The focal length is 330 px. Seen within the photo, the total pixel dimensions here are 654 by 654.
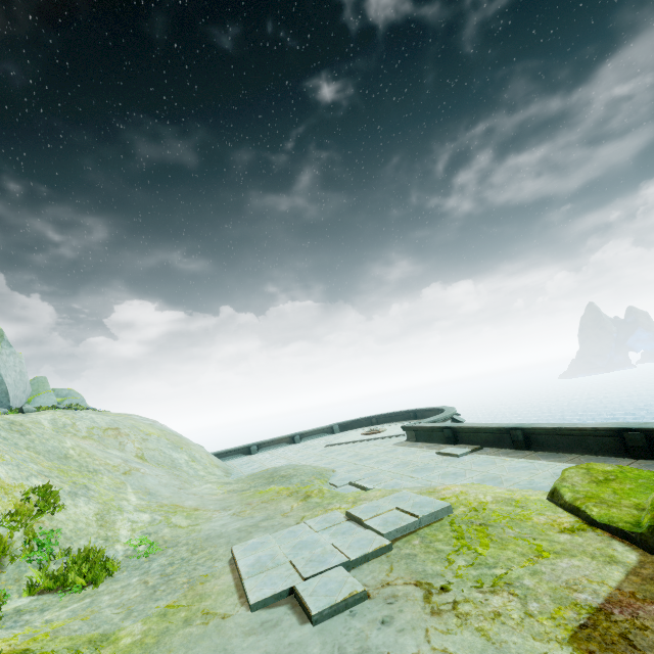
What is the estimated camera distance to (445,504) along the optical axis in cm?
645

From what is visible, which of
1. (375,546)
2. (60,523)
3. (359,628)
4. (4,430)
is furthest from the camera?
(4,430)

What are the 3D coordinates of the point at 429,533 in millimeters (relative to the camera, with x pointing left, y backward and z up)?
(-1838, -5852, -3703)

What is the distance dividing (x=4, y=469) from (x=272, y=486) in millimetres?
7398

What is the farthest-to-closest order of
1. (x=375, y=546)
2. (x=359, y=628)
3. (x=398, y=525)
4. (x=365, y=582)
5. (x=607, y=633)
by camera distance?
(x=398, y=525)
(x=375, y=546)
(x=365, y=582)
(x=359, y=628)
(x=607, y=633)

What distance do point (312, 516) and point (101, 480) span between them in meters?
7.18

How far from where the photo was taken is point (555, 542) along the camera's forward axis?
482cm

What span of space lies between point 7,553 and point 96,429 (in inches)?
427

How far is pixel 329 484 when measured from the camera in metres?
12.3

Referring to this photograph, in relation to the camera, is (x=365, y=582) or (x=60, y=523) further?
(x=60, y=523)

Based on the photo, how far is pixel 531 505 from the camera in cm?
617

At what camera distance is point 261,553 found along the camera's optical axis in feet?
20.1

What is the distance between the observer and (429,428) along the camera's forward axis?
1683 cm

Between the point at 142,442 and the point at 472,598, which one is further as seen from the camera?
the point at 142,442

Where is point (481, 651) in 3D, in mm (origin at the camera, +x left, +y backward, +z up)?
(-1532, -3236, -3211)

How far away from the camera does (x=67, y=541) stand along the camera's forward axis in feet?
24.1

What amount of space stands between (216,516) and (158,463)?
8.94m

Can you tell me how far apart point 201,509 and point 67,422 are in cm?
1047

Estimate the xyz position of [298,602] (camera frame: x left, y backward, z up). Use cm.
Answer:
(40, -460, -388)

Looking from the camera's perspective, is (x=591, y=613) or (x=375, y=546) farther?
(x=375, y=546)

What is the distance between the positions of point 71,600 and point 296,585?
168 inches

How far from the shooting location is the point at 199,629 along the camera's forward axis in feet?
14.7

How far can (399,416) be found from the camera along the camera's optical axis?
96.0ft
